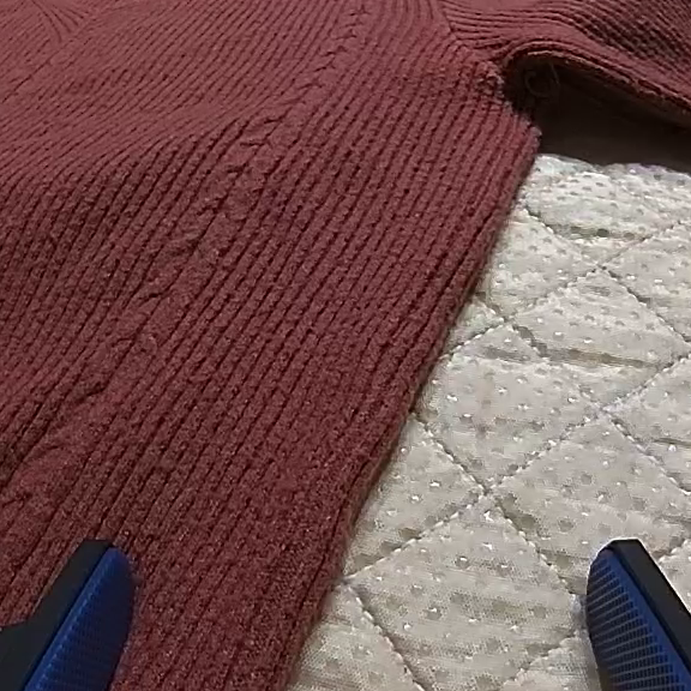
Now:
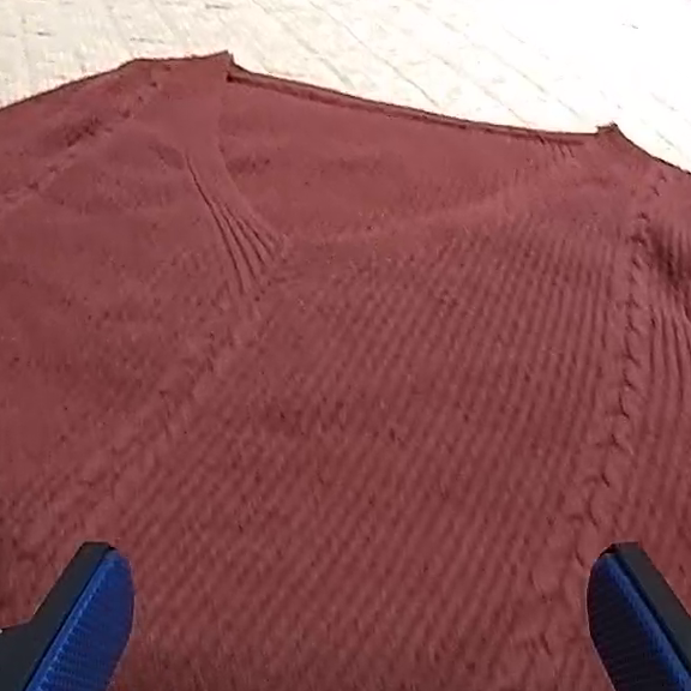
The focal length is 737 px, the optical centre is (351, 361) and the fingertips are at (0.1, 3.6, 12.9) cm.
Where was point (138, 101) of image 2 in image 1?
out of view
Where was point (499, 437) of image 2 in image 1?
[248, 64]
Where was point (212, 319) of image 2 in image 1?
[36, 57]
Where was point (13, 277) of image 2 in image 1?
out of view
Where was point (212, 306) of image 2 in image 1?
[37, 52]
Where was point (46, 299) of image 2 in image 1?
out of view
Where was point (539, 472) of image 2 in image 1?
[278, 73]
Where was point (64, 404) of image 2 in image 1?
out of view
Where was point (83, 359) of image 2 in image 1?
out of view
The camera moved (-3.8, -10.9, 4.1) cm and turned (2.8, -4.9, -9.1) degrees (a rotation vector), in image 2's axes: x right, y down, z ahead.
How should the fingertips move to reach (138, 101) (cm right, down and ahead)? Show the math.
In image 1: out of view, so can't triangulate
Depth ~ 31.6 cm
Right of the camera ~ -9.8 cm
Down from the camera ~ -12.1 cm
From the fingertips = (right, down, depth) - fingertips = (-9.8, -12.1, 31.6) - (0.1, 3.6, 12.9) = (-9.9, -15.7, 18.7) cm
Between the fingers? no
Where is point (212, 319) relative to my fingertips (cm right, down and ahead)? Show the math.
In image 1: (36, 57)
Lens distortion: too large to triangulate
Depth ~ 22.1 cm
Right of the camera = (x - centre x) * depth / focal length = (212 - 351) * 22.1 / 737 = -4.2 cm
Down from the camera = (y - centre y) * depth / focal length = (319 - 361) * 22.1 / 737 = -1.3 cm
From the fingertips = (right, down, depth) - fingertips = (-4.2, -1.3, 22.1) - (0.1, 3.6, 12.9) = (-4.3, -4.9, 9.2) cm
Between the fingers? no
